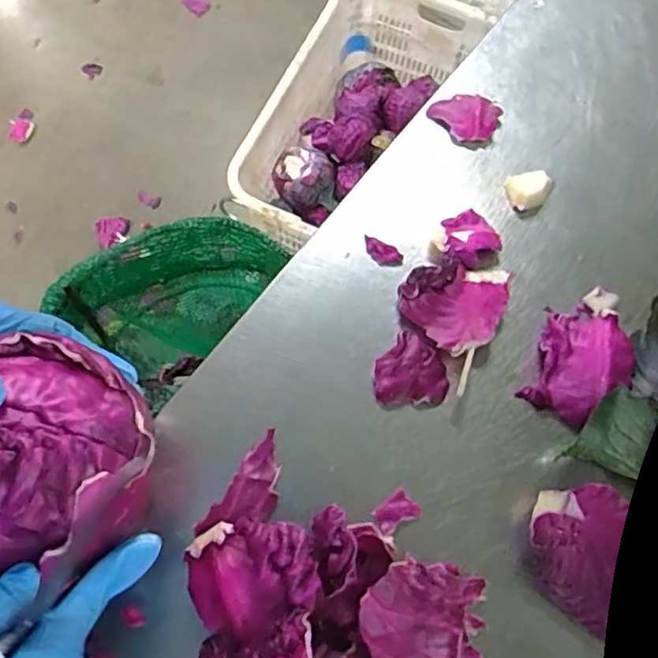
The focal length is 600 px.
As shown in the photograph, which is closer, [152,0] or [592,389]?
[592,389]

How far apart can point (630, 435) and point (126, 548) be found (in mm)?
320

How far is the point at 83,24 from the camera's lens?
1593 millimetres

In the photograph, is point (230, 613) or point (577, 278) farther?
point (577, 278)

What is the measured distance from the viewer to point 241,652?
1.107 ft

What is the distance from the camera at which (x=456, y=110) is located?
492 mm

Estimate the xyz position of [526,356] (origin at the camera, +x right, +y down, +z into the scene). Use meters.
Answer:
(0.142, 0.020, 0.429)

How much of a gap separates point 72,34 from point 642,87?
1521mm

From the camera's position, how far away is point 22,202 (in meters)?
1.377

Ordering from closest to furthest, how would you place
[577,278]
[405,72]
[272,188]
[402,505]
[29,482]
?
[29,482] → [402,505] → [577,278] → [272,188] → [405,72]

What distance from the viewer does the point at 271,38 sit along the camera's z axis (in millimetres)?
1553

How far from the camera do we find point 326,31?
1306mm

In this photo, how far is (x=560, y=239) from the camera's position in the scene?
466mm

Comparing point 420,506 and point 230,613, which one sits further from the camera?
point 420,506

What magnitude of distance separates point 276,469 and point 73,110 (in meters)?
1.374

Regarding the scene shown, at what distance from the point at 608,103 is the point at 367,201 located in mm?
232

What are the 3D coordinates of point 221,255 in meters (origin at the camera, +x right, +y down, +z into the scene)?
(-0.114, -0.078, 0.632)

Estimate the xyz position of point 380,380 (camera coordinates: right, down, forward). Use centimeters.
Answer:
(3.5, 3.5, 41.0)

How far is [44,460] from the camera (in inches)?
10.99

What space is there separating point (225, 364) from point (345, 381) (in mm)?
87

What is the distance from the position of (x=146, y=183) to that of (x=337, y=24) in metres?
0.553

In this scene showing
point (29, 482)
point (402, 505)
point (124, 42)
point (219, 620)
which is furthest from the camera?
point (124, 42)

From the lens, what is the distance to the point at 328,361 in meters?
0.429
